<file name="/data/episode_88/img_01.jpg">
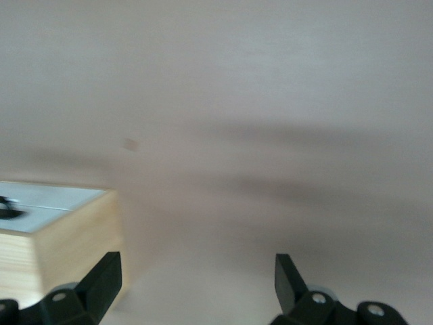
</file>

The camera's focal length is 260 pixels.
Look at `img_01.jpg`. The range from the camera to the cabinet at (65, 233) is 17.3 in.
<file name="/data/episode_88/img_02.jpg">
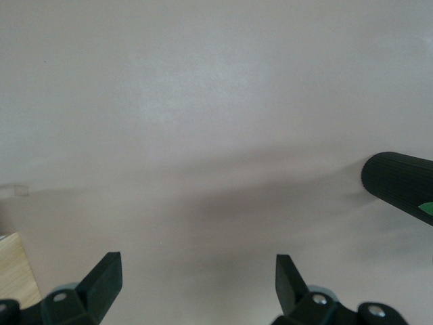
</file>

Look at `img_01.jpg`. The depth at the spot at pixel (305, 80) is 16.3 in.
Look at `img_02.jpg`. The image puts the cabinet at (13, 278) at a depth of 20.3 in.
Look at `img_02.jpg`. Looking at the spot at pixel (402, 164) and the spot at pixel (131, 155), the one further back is the spot at pixel (131, 155).
